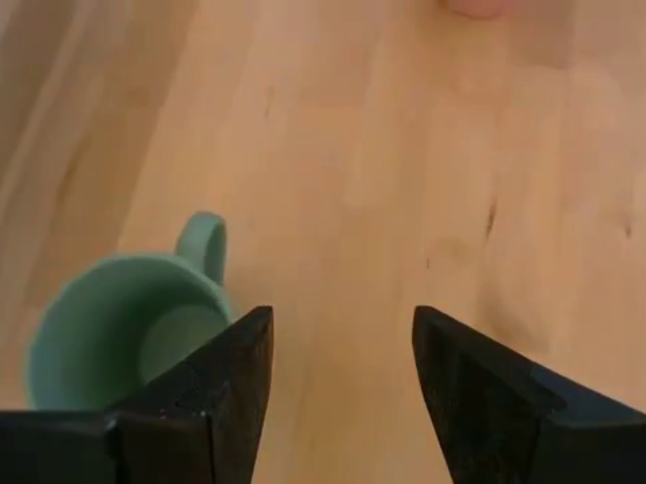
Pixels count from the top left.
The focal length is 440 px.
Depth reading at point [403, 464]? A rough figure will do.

I'd estimate 0.25 m.

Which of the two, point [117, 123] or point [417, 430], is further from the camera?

Point [117, 123] is more distant.

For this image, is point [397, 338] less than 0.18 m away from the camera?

Nope.

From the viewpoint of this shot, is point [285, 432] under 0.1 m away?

Nope.

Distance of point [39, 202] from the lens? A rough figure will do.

About 0.29 m from the camera.

